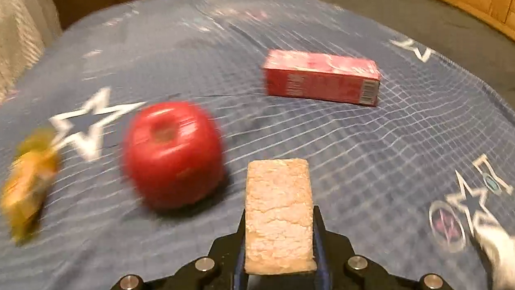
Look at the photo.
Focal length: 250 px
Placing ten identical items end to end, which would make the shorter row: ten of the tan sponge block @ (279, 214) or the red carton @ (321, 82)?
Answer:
The tan sponge block
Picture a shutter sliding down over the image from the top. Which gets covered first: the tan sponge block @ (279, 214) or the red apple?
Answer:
The red apple
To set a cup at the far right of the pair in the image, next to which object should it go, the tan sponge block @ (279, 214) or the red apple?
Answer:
The tan sponge block
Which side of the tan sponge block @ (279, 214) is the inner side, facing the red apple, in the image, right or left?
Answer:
Left
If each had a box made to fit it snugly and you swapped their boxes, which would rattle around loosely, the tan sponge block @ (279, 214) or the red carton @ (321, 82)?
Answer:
The tan sponge block
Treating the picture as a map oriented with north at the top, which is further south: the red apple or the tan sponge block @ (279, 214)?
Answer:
The tan sponge block
